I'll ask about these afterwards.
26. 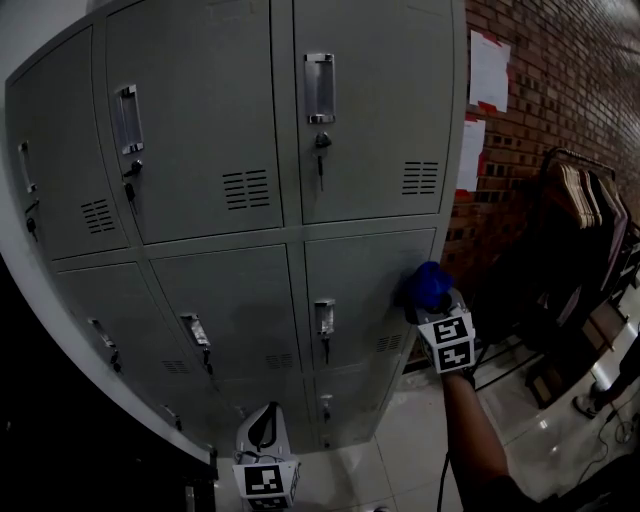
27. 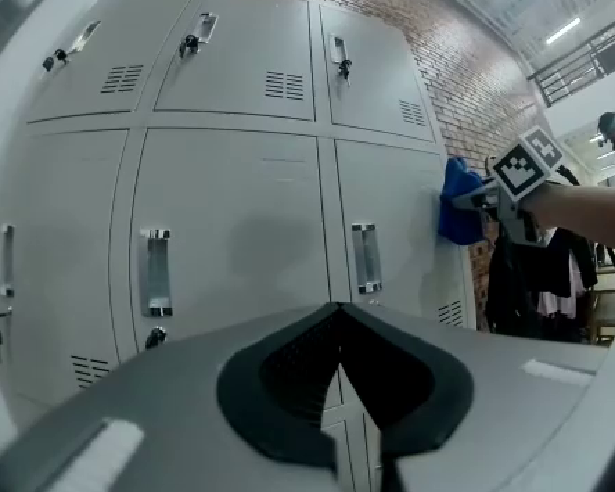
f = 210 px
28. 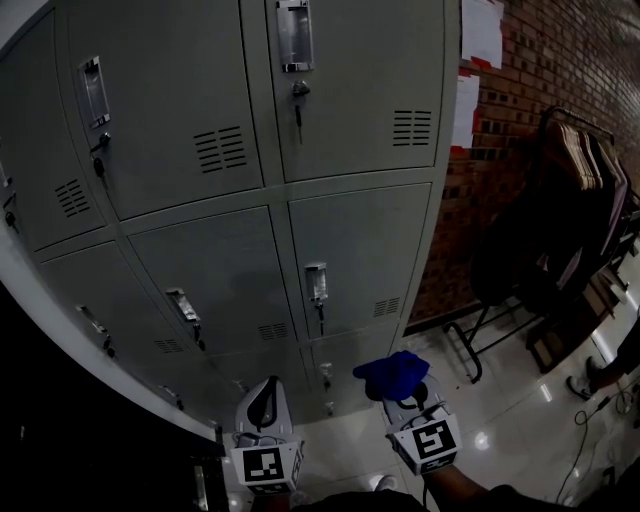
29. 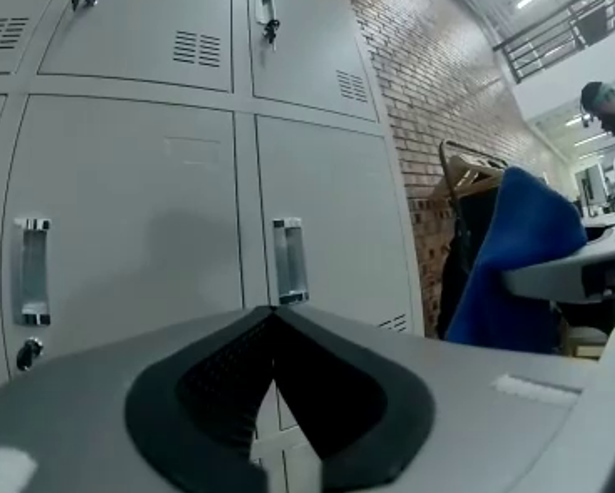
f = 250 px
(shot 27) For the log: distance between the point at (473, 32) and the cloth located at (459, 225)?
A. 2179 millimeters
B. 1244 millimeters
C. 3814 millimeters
C.
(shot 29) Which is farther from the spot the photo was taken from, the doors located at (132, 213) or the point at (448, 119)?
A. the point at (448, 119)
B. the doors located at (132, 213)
A.
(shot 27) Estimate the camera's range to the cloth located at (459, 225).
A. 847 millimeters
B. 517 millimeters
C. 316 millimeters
C.
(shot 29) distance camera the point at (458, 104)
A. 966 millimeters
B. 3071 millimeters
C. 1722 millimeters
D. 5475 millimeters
C.
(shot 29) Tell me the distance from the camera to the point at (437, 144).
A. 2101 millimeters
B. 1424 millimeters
B.
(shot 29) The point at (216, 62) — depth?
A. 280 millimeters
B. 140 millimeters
A.
